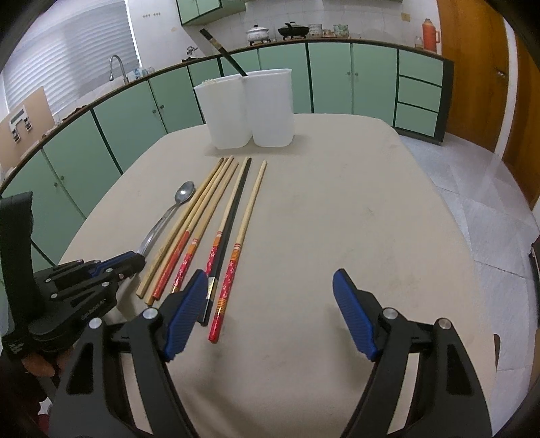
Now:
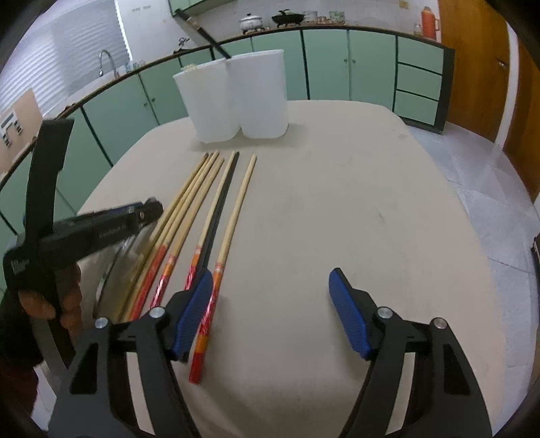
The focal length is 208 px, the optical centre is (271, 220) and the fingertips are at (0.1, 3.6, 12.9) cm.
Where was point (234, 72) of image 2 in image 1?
[249, 88]
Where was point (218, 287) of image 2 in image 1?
[230, 283]
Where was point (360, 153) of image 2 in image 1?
[356, 161]
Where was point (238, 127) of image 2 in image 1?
[250, 136]
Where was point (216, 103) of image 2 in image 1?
[232, 114]
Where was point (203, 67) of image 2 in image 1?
[221, 82]
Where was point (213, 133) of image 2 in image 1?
[227, 140]
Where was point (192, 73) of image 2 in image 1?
[211, 86]
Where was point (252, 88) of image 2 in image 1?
[264, 102]
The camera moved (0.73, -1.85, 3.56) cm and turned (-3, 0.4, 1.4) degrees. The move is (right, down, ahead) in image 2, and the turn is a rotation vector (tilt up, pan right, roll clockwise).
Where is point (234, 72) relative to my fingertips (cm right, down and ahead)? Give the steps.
Same point in image 1: (249, 88)
Lens distortion: too large to triangulate
Depth ≈ 20.1 cm
Right of the camera ≈ -4.5 cm
Down from the camera ≈ -17.9 cm
Offset = (right, down, depth) - fingertips = (-4.5, -17.9, 20.1) - (0.1, 3.6, 12.9) = (-4.6, -21.5, 7.2) cm
Would closing now pinch that exact spot? no
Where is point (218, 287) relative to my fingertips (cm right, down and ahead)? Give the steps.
Same point in image 1: (230, 283)
Lens distortion: too large to triangulate
Depth ≈ 14.0 cm
Right of the camera ≈ -3.8 cm
Down from the camera ≈ 4.8 cm
Offset = (right, down, depth) - fingertips = (-3.8, 4.8, 14.0) - (0.1, 3.6, 12.9) = (-3.9, 1.2, 1.1) cm
Would closing now pinch that exact spot? maybe
